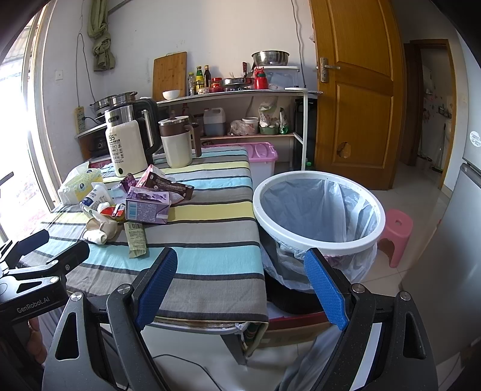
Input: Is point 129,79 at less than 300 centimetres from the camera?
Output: yes
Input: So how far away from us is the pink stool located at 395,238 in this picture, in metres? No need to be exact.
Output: 0.63 metres
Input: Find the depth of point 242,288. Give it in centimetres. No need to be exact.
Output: 18 centimetres
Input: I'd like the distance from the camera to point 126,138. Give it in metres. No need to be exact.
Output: 0.44 metres
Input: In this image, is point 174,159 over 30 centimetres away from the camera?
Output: yes
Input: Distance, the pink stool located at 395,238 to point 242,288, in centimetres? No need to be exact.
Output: 87 centimetres
